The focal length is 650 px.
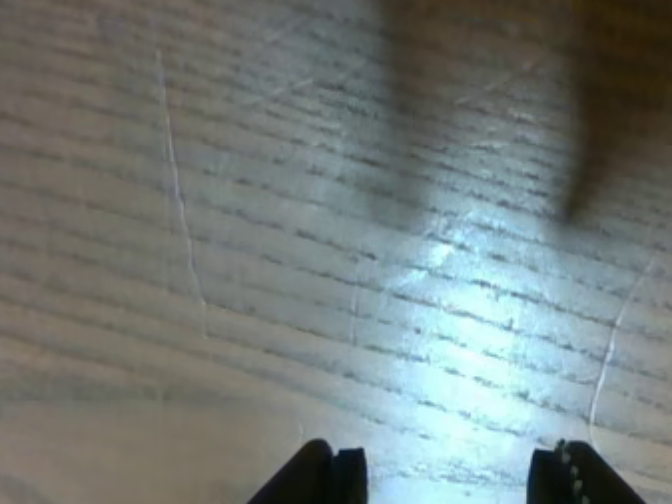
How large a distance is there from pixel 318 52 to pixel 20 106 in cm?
5.5

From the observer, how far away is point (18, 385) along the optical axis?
16.1cm

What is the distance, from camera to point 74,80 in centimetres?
11.9

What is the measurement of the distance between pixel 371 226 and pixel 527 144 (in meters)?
0.03

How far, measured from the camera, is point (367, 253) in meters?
0.12

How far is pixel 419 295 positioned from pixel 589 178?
3.9cm

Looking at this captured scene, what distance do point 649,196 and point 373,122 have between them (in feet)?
0.16

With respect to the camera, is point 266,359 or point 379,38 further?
point 266,359

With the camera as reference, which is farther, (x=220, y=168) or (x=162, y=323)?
(x=162, y=323)

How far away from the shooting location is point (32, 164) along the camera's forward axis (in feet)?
0.42

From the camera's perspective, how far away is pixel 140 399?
155 mm

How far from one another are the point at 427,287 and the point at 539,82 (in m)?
0.04

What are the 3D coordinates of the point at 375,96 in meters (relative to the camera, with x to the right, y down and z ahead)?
(0.007, -0.026, 0.107)

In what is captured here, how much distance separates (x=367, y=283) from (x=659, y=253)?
5.4 cm

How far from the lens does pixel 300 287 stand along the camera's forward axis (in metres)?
0.13

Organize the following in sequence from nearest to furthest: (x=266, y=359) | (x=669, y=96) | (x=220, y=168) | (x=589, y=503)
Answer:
(x=589, y=503), (x=669, y=96), (x=220, y=168), (x=266, y=359)

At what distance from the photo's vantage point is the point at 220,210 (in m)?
0.12

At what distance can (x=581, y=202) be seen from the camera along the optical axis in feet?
0.35

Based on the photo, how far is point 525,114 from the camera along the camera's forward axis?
102mm

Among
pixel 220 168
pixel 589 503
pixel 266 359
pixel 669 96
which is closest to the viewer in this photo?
pixel 589 503

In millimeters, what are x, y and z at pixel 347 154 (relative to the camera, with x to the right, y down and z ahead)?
(2, -17, 113)

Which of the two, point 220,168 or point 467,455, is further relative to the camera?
point 467,455

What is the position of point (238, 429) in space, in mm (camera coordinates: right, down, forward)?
(-21, 40, 153)
